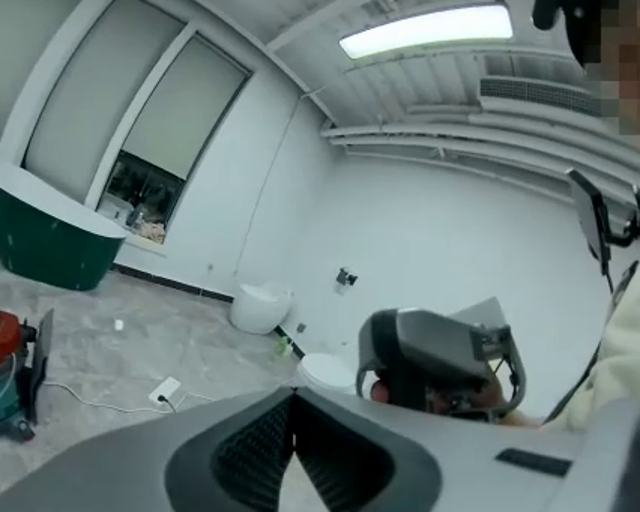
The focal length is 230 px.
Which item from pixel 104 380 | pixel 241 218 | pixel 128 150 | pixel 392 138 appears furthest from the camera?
pixel 241 218

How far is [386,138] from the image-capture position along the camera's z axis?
2382 mm

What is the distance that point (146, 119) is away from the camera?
5.650ft

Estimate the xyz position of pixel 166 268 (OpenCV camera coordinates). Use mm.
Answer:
(-1692, 103, 2171)

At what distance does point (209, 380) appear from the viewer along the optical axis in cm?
130.3

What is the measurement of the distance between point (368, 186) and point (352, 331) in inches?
66.27

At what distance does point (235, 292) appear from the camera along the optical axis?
2.844 m

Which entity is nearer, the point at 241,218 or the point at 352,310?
the point at 352,310

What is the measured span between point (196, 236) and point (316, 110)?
86.74 inches

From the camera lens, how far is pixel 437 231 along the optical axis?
6.766ft

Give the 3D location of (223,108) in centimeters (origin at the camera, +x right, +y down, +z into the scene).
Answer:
(-102.4, -167.5, 219.6)

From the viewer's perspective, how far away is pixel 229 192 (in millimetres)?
2404

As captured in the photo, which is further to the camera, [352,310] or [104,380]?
[352,310]

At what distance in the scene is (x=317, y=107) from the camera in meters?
2.769

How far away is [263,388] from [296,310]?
3.790 ft

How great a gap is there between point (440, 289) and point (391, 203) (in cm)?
106.8

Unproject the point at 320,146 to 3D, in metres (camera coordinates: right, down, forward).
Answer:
(0.033, -1.497, 2.996)

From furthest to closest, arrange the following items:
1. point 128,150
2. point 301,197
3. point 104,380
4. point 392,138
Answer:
point 301,197, point 392,138, point 128,150, point 104,380

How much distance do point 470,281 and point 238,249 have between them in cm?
247.2

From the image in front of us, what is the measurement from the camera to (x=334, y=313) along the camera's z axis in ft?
7.780

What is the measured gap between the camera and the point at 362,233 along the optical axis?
2.543 meters

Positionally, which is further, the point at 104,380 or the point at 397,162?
the point at 397,162

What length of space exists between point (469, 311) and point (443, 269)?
6.473 feet
